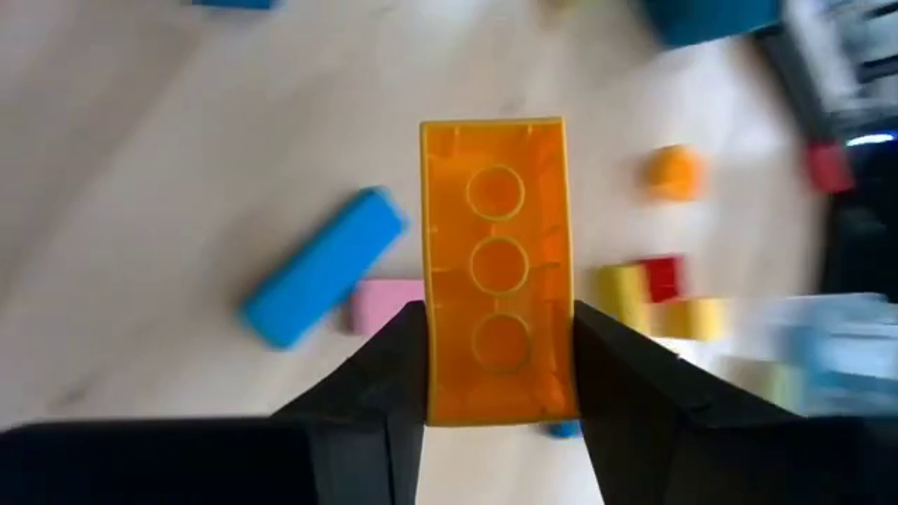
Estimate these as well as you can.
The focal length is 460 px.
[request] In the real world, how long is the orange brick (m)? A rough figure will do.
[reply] 0.06 meters
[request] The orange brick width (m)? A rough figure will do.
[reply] 0.03 meters
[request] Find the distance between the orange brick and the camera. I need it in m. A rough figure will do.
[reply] 0.10 meters
